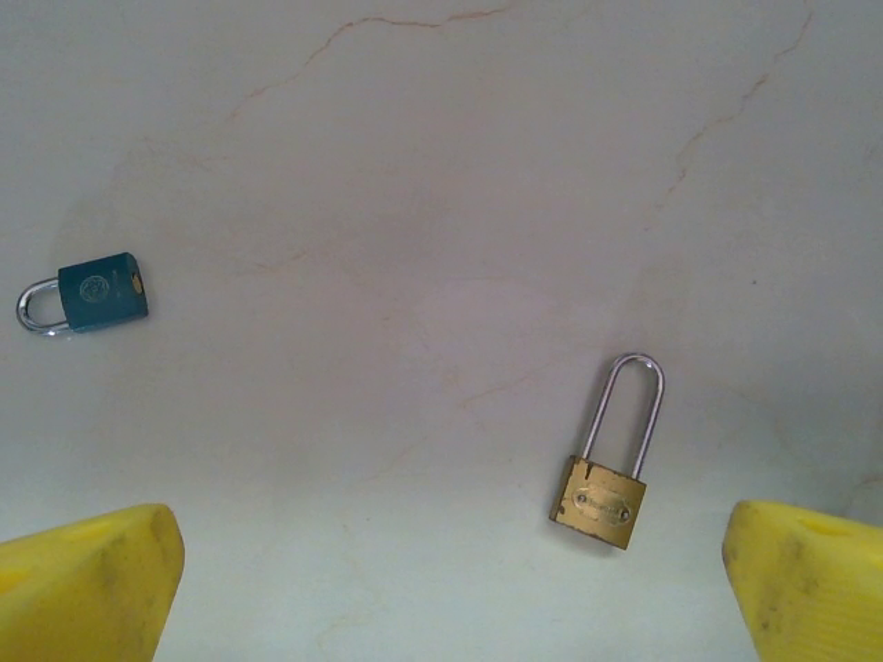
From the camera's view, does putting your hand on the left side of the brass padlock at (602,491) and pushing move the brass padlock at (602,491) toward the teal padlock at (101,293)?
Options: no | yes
no
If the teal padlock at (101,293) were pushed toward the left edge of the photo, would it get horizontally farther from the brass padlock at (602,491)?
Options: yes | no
yes
